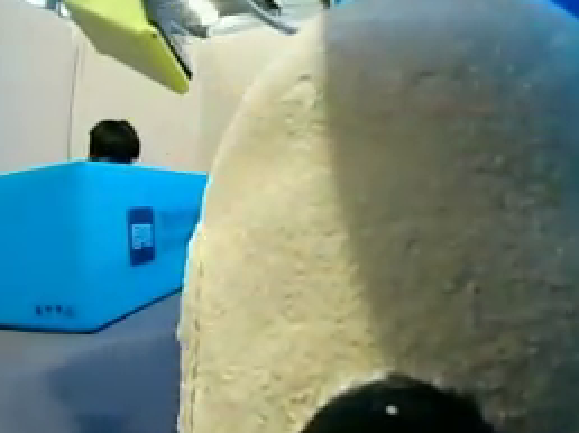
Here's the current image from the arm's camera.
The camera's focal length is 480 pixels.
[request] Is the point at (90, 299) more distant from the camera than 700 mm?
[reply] no
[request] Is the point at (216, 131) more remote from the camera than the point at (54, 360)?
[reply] yes
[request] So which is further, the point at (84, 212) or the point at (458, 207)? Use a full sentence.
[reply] Out of the point at (84, 212) and the point at (458, 207), the one further from the camera is the point at (84, 212).
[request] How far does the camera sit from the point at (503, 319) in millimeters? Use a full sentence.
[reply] The point at (503, 319) is at a depth of 48 mm.
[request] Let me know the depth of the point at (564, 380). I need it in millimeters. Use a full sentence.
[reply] From where the picture was taken, the point at (564, 380) is about 45 mm away.
